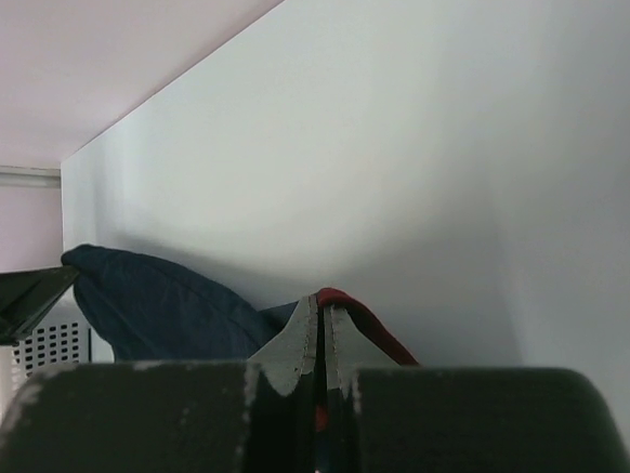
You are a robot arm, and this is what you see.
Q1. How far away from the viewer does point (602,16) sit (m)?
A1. Close to 0.151 m.

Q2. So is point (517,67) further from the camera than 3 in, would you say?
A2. Yes.

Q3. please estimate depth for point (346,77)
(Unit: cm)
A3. It's about 24.3 cm away.

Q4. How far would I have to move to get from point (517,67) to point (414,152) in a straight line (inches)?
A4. My estimate is 2.3 in.

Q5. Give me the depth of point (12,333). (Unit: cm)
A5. Estimated at 42.4 cm.

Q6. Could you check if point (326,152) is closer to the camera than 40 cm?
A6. Yes.

